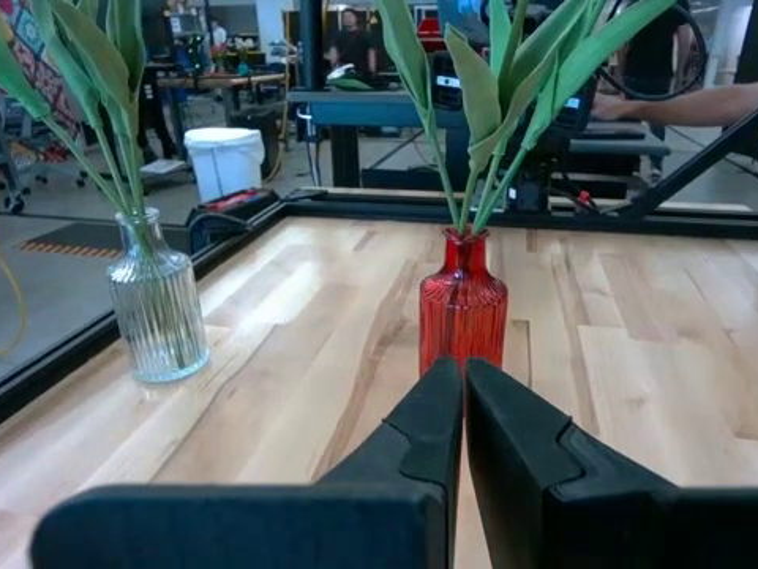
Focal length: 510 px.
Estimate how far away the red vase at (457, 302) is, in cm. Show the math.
True size: about 5.5 cm
Edges: (420, 302), (506, 302)
Size in the image = 506 - 420 = 86 px
Depth = focal length * true size / size in the image = 510 * 5.5 / 86 = 32.6 cm
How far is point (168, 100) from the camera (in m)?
4.542
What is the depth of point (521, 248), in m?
0.657
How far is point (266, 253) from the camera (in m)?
0.645
